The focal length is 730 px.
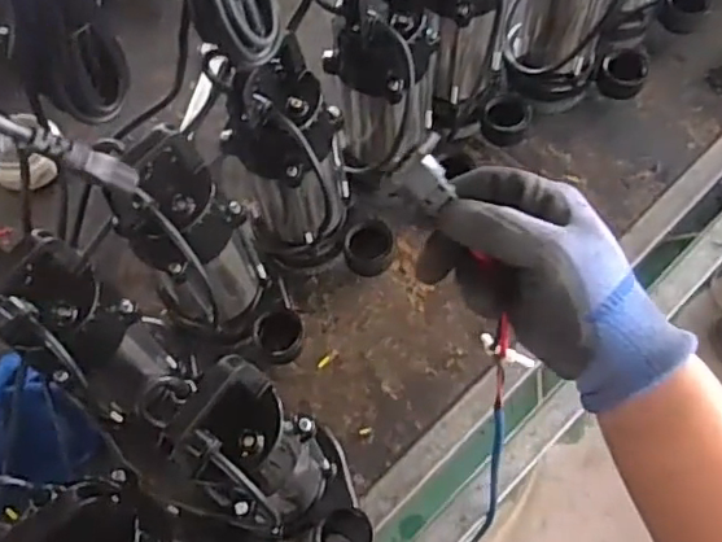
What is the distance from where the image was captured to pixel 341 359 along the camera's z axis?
81.1cm

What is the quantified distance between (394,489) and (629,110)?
0.554m

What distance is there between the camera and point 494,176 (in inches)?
15.80

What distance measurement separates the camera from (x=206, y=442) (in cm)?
49.5

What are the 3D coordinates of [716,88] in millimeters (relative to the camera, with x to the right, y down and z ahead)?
(460, -236, 949)

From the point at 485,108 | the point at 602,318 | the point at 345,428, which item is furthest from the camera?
the point at 485,108

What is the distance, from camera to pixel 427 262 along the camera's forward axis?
15.87 inches

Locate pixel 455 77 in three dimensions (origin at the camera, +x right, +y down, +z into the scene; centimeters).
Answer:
(10.9, -22.3, 84.5)

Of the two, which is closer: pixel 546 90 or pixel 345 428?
pixel 345 428

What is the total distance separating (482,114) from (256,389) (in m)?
0.502

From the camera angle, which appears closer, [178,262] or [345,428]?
[178,262]

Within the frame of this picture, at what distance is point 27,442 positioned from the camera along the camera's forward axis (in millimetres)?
685

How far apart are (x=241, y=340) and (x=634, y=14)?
1.980ft

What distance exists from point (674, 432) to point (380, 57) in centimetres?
42.6

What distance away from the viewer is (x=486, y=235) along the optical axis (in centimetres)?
37.9

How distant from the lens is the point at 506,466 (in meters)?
0.748

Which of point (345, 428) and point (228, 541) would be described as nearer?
point (228, 541)

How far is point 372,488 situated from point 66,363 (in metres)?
0.339

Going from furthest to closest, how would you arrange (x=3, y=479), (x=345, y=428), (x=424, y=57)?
(x=345, y=428) > (x=424, y=57) > (x=3, y=479)

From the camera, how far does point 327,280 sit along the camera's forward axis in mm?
858

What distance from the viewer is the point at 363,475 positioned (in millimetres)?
756

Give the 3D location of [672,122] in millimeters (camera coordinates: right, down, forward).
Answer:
(389, -186, 917)

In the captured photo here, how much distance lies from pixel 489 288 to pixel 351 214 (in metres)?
0.424
